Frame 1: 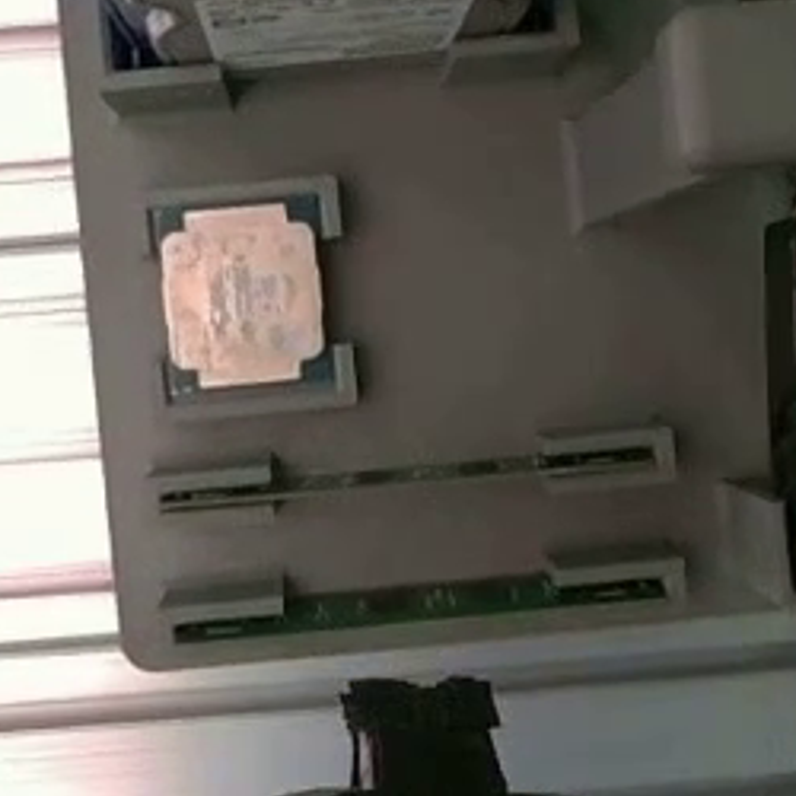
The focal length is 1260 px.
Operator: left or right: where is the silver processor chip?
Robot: Left
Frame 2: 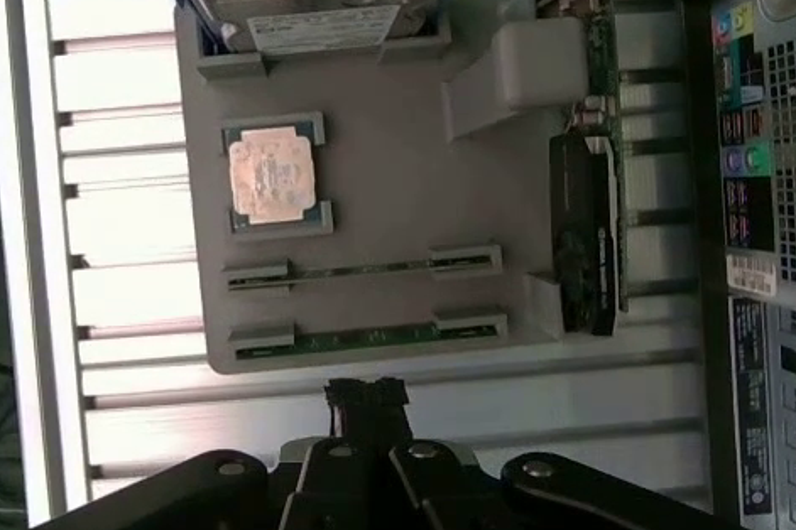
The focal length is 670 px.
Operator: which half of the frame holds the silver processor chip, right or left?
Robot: Left
